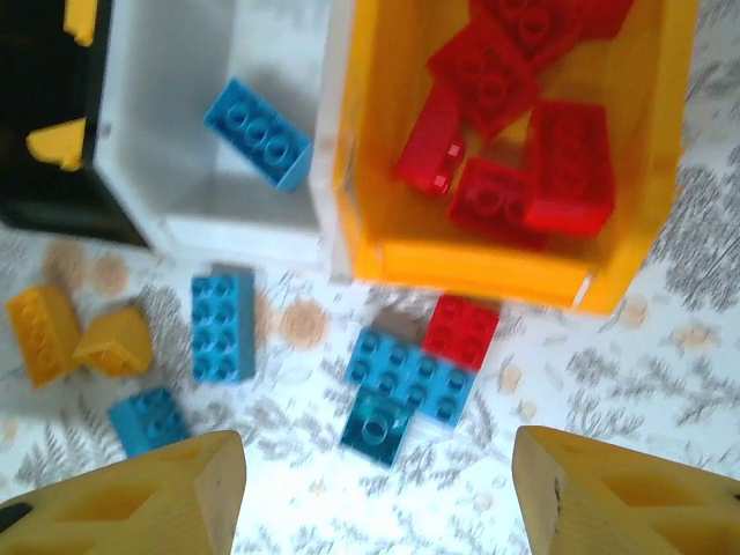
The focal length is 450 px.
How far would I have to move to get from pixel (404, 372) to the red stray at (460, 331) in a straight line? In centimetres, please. around 3.6 cm
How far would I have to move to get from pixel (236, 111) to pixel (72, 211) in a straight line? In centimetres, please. around 11.2 cm
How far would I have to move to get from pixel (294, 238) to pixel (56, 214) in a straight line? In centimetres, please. around 15.7 cm
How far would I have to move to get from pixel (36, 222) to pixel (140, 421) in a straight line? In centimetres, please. around 13.9 cm
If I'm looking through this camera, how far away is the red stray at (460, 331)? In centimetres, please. around 22.6 cm
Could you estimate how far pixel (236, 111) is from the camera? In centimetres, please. around 25.5 cm
